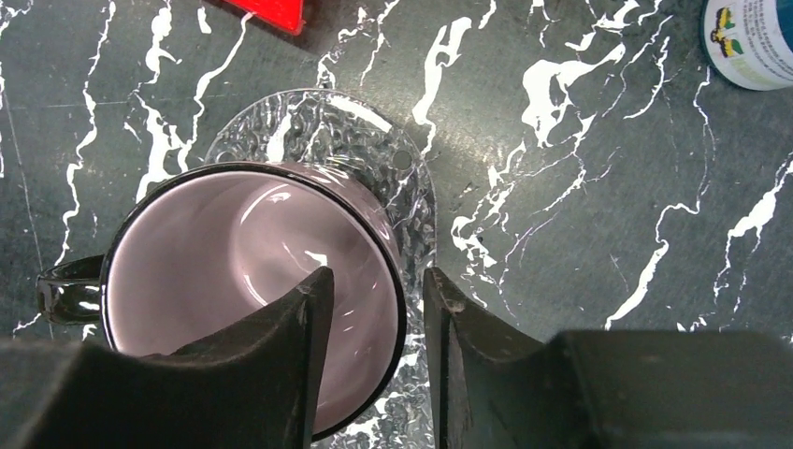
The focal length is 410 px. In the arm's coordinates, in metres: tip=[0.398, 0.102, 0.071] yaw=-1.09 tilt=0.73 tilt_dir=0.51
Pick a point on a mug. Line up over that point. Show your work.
Mug: at (240, 224)
Spot straight below the gripper: (383, 246)
Gap right in the picture ≈ -0.064 m
Gap up in the picture ≈ 0.014 m
Picture right, in the arm's axes = (cos(yaw), sin(yaw)) = (cos(-1.09), sin(-1.09)) = (0.462, -0.887)
Picture up, in the arm's axes = (-sin(yaw), cos(yaw)) = (0.887, 0.462)
Move = gap right × picture right + gap up × picture up = -0.064 × (0.462, -0.887) + 0.014 × (0.887, 0.462) = (-0.017, 0.063) m
Target = tip + move = (0.398, 0.102) + (-0.017, 0.063) = (0.381, 0.165) m
Distance to move = √((-0.017)² + 0.063²) = 0.065 m
Lined up to begin with (within 0.02 m)? 0.065 ≥ 0.02, so no
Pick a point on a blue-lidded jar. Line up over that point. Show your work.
Blue-lidded jar: at (747, 25)
Spot straight below the gripper: (383, 246)
Gap right in the picture ≈ 0.149 m
Gap up in the picture ≈ 0.096 m
Picture right, in the arm's axes = (cos(yaw), sin(yaw)) = (cos(-1.09), sin(-1.09)) = (0.462, -0.887)
Picture up, in the arm's axes = (-sin(yaw), cos(yaw)) = (0.887, 0.462)
Move = gap right × picture right + gap up × picture up = 0.149 × (0.462, -0.887) + 0.096 × (0.887, 0.462) = (0.154, -0.088) m
Target = tip + move = (0.398, 0.102) + (0.154, -0.088) = (0.552, 0.014) m
Distance to move = √(0.154² + (-0.088)²) = 0.177 m
Lined up to begin with (within 0.02 m)? 0.177 ≥ 0.02, so no
